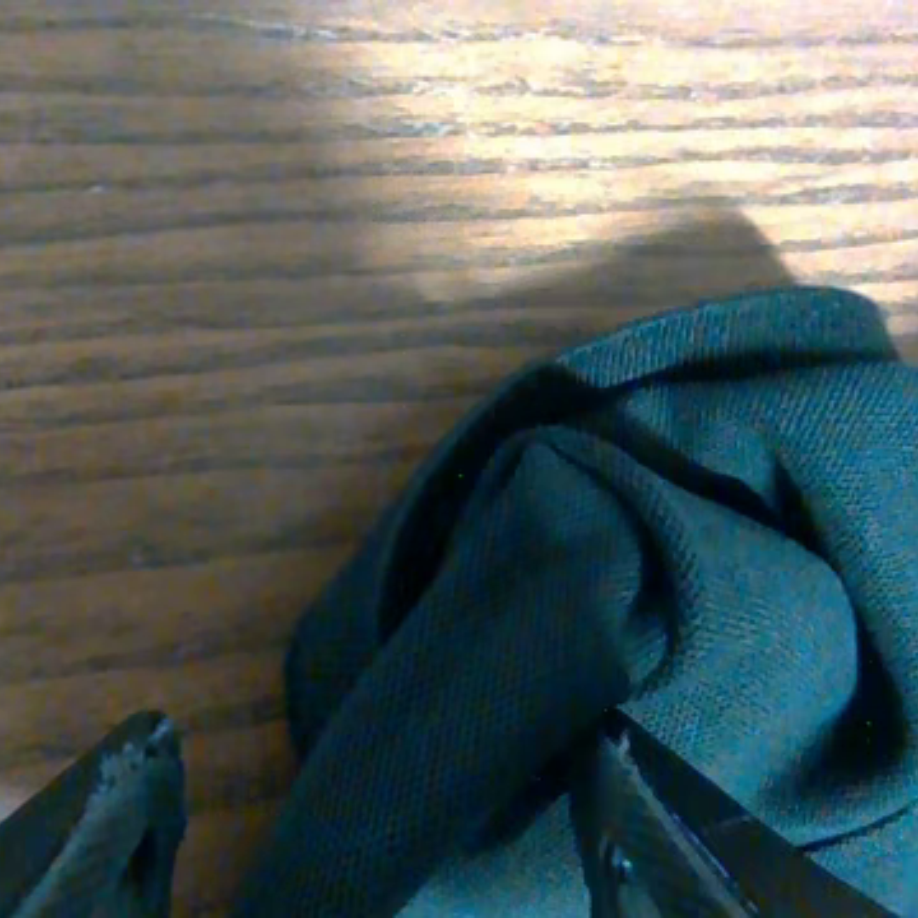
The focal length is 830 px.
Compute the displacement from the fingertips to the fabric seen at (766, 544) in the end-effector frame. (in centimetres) 4.8 centimetres right / 1.8 centimetres up / 1.6 centimetres forward
